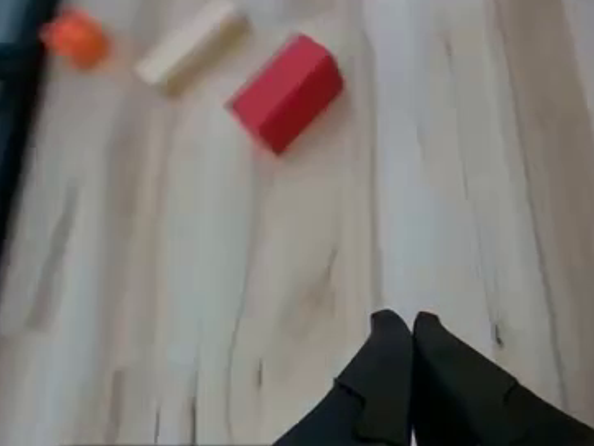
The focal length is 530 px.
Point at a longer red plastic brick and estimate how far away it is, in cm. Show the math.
Position in the image: (276, 105)
Endpoints: (251, 131), (329, 53)
Apparent span = √((329 - 251)² + (131 - 53)²) = 110 px
Physical span ≈ 6.1 cm
Depth = focal length × physical span / apparent span = 530 × 6.1 / 110 = 29.4 cm
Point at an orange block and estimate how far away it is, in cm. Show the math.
Position in the image: (76, 40)
Endpoints: (65, 56), (89, 19)
Apparent span = √((89 - 65)² + (56 - 19)²) = 44 px
Physical span ≈ 3.1 cm
Depth = focal length × physical span / apparent span = 530 × 3.1 / 44 = 37.3 cm
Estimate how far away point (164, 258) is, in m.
0.31
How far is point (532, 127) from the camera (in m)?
0.28
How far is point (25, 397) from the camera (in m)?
0.30
